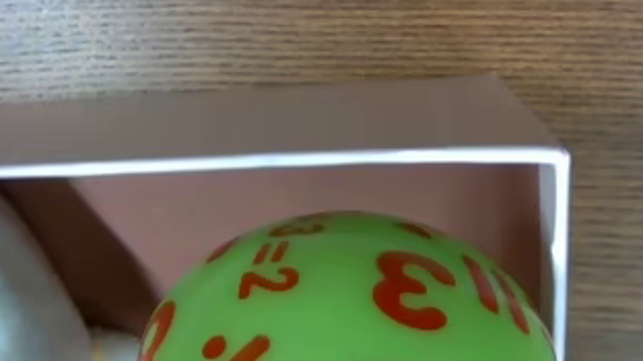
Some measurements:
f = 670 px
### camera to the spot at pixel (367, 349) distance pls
6.9cm

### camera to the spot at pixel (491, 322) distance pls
7.5cm

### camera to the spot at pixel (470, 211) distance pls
18.0cm

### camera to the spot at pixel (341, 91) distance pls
16.6cm

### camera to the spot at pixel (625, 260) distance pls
17.9cm

